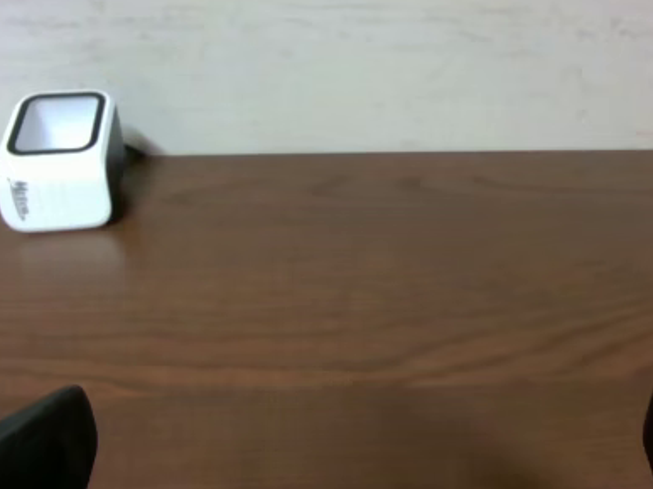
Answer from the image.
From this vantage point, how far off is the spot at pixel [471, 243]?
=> 43.8 centimetres.
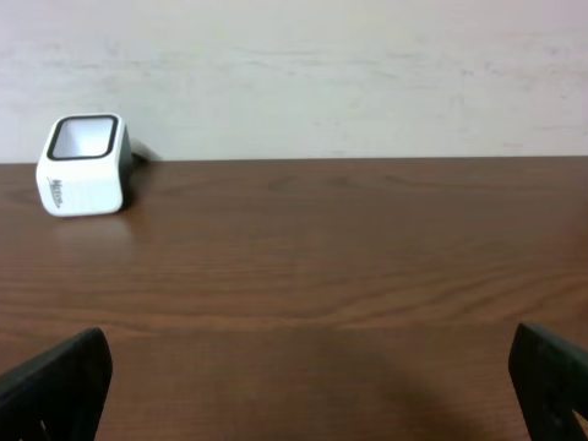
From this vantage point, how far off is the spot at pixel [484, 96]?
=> 56.2 centimetres.
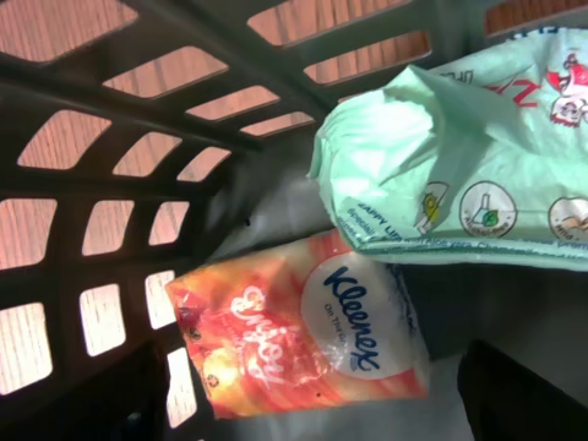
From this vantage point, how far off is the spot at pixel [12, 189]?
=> 9.1 centimetres.
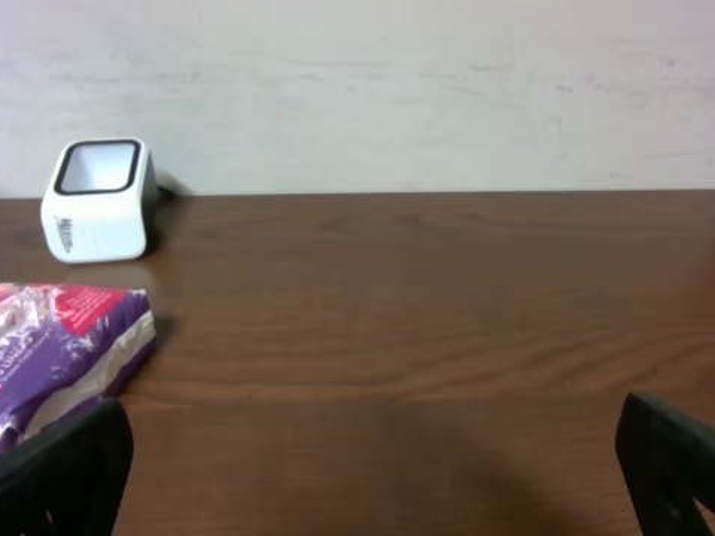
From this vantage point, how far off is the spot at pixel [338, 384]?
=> 32.6 centimetres.
